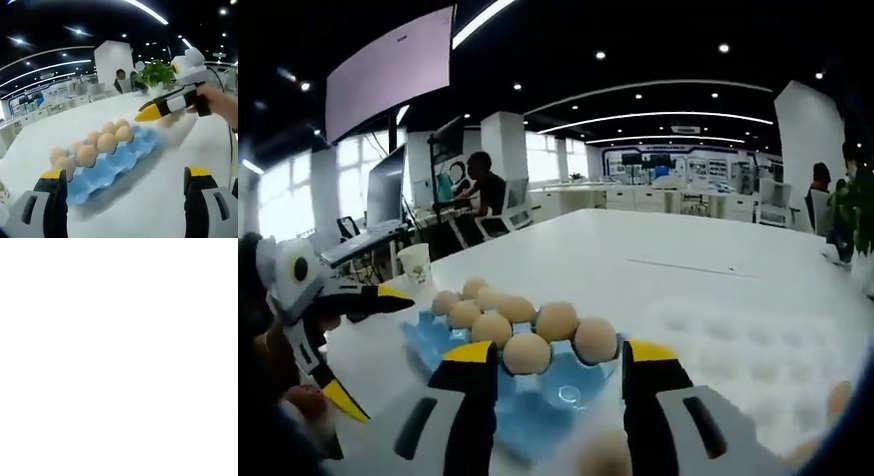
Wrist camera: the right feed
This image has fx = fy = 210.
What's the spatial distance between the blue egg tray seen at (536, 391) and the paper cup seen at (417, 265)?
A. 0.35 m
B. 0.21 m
A. 0.35 m
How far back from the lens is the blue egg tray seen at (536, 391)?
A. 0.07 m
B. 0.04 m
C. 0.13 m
C. 0.13 m
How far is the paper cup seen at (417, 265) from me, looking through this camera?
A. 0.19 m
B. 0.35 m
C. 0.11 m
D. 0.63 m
B. 0.35 m
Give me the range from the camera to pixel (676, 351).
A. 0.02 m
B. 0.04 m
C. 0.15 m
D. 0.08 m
C. 0.15 m
